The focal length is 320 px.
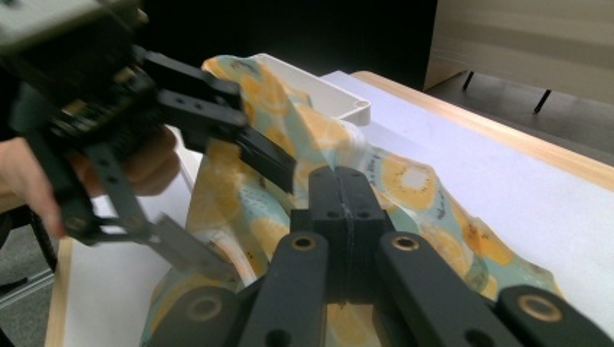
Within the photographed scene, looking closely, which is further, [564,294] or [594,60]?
[594,60]

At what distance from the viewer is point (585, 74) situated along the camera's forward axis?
112.4cm

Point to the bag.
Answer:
[406,180]

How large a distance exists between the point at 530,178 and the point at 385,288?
348mm

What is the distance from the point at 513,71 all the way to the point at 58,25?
5.160 ft

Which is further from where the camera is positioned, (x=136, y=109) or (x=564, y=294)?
(x=564, y=294)

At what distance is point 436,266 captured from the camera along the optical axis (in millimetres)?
62

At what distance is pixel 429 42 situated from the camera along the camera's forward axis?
4.079 feet

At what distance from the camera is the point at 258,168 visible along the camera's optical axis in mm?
169

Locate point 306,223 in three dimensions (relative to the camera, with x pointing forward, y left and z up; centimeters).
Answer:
(8.9, 0.0, -1.4)

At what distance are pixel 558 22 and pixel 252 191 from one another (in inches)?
56.69

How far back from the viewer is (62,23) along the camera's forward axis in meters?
0.127

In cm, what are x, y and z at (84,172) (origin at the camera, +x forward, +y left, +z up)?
(16.3, 11.6, 0.0)

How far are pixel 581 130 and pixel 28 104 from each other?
6.006 ft

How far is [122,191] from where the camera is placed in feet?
0.460

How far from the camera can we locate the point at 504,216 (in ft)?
0.998

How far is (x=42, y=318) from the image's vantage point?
3.541 ft

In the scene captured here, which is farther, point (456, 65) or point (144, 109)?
point (456, 65)
